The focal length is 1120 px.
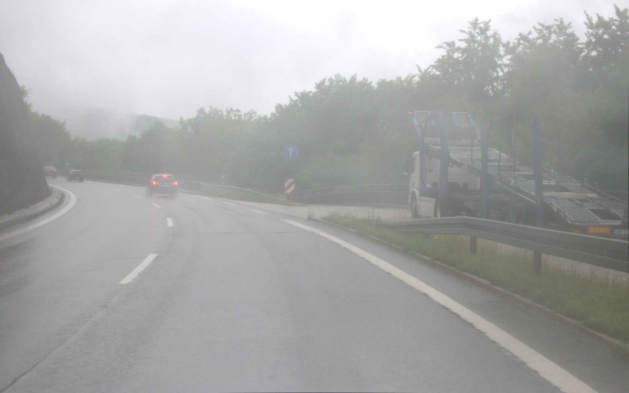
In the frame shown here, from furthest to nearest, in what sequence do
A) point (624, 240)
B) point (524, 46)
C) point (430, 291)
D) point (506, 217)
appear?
point (524, 46)
point (506, 217)
point (624, 240)
point (430, 291)

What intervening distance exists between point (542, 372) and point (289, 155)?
50929 millimetres

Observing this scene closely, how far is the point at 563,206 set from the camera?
2783 centimetres

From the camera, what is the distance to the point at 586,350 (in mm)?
9737

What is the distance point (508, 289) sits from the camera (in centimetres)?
1423

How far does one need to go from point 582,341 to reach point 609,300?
1561 millimetres

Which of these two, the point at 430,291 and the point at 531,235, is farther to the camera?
the point at 531,235

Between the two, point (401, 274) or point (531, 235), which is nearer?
point (401, 274)

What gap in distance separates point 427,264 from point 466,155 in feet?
66.1

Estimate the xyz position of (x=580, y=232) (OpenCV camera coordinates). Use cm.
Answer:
(637, 95, 2675)

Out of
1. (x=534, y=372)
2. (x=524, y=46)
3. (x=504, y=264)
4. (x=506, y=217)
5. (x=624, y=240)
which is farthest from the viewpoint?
(x=524, y=46)

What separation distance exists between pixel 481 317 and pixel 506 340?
1.66 m

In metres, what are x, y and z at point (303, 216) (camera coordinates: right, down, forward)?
(-0.46, 1.27, 59.50)

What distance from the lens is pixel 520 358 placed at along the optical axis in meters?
9.43

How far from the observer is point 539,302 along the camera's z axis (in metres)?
12.6

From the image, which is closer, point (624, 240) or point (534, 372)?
point (534, 372)

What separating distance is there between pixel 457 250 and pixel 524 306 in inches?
276

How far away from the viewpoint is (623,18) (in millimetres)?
66409

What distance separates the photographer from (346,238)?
27.0m

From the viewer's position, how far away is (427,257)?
65.8 ft

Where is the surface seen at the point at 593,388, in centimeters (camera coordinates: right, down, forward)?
(201, 139, 802)

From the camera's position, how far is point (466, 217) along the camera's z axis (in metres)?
38.9

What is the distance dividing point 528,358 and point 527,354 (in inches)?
1.6
